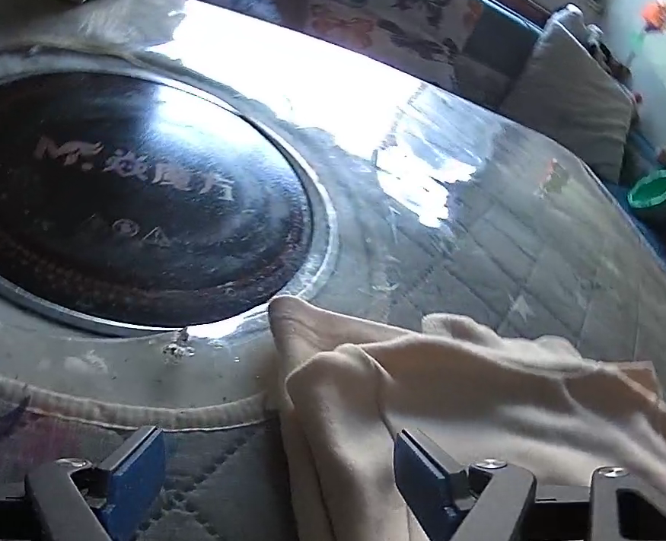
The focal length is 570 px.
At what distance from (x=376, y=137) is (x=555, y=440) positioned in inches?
11.63

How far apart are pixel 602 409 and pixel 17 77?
0.409 m

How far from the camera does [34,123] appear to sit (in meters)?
0.283

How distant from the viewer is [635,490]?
0.081 meters

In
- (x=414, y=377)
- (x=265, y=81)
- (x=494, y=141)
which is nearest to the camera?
(x=414, y=377)

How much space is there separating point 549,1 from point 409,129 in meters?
2.858

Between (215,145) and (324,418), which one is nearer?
(324,418)

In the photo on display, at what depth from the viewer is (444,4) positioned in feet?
6.143

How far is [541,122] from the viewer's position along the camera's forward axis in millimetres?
2150

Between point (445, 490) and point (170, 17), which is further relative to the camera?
point (170, 17)

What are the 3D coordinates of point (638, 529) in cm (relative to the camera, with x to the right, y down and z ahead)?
(5.1, 4.1, 7.5)

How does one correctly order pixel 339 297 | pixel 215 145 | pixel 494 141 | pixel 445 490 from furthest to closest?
pixel 494 141, pixel 215 145, pixel 339 297, pixel 445 490

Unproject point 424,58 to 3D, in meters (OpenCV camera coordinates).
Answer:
(0.338, -0.761, 1.920)

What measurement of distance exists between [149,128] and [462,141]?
1.122 feet

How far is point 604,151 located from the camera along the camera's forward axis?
7.117 ft

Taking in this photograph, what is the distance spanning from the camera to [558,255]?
0.466m

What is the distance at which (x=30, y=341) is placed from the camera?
188mm

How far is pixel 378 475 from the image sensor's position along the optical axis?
18.7cm

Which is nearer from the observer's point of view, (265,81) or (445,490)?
(445,490)

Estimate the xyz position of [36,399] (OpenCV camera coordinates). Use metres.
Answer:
(-0.101, 0.044, 0.172)

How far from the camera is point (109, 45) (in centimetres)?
38.9

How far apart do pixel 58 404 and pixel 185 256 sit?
10.5cm

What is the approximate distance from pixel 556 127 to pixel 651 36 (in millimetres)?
1034
